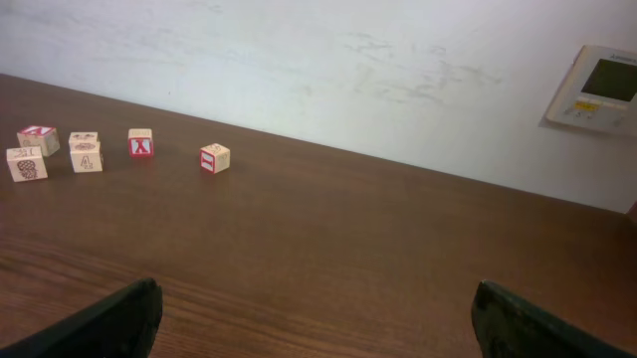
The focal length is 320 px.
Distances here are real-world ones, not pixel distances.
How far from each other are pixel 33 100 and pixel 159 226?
1.430 ft

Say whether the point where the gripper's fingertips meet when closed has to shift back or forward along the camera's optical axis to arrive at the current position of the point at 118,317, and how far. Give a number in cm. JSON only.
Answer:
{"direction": "back", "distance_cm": 1.9}

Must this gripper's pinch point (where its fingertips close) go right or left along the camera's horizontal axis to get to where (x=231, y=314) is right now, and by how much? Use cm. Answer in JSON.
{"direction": "left", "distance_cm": 7.3}

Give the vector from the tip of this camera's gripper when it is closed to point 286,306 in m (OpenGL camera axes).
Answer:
(-0.027, -0.084, -0.203)

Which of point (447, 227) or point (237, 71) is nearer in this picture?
point (447, 227)

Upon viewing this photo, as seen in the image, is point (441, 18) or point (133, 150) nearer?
point (133, 150)

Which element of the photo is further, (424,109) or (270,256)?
(424,109)

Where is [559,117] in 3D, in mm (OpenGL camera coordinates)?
(416, 102, -545)

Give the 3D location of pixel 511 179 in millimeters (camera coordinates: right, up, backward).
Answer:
(381, -3, -625)

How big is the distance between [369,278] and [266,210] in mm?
157

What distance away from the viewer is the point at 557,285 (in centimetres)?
40.1

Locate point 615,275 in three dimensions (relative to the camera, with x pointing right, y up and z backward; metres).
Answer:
(0.417, -0.137, -0.445)

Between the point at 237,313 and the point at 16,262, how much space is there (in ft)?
0.661

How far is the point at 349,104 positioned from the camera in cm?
59.9

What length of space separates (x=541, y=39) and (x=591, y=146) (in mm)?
225

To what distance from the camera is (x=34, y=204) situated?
1.143ft

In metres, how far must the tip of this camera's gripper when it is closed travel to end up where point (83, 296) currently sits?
0.267

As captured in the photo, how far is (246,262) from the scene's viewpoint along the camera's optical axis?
336mm

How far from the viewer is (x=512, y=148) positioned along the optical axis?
59.6 cm

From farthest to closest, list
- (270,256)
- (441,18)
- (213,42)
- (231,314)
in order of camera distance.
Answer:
(213,42)
(441,18)
(270,256)
(231,314)

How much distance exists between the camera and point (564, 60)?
1.691 feet

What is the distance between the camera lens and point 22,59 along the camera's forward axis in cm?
63.7

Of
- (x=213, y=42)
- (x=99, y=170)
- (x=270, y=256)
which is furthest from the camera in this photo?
(x=213, y=42)

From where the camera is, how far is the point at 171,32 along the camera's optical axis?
1.902 ft

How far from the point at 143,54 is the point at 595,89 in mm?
785

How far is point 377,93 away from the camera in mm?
584

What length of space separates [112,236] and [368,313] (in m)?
0.270
